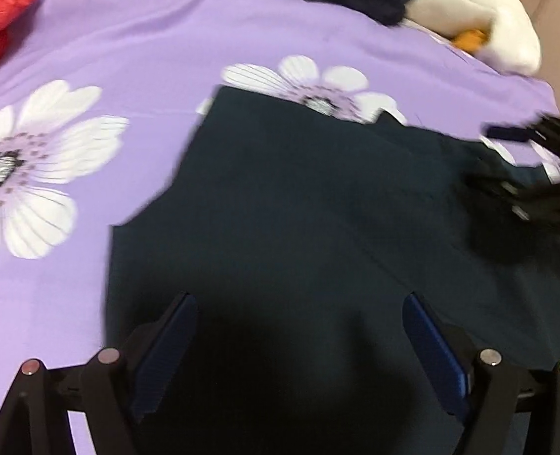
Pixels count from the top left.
Q: Which sits further from the lens, the spot at pixel (325, 345) or the spot at pixel (497, 136)?
A: the spot at pixel (497, 136)
Q: What distance is the spot at pixel (353, 193) from the camera at?
A: Around 8.0 inches.
Q: Looking at this photo, would you say the spot at pixel (263, 63) is nearer to the camera than the spot at pixel (297, 395)?
A: no
Q: Which is at a greater distance from the camera, the spot at pixel (528, 168) or the spot at pixel (456, 150)?
A: I'd go with the spot at pixel (528, 168).
